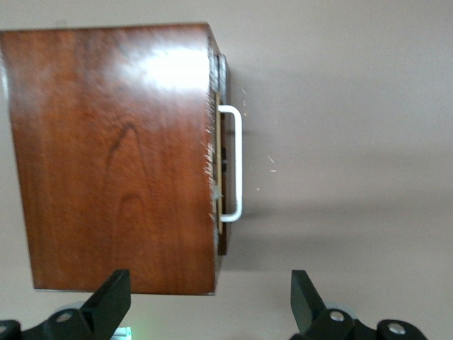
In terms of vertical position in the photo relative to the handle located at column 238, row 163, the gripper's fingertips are further down.
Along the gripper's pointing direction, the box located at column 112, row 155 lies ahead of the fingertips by 19 centimetres.
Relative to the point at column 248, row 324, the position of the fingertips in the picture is higher.
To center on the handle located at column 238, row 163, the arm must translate right.
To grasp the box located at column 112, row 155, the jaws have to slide left.
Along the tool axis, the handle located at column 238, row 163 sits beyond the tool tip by 23 centimetres.
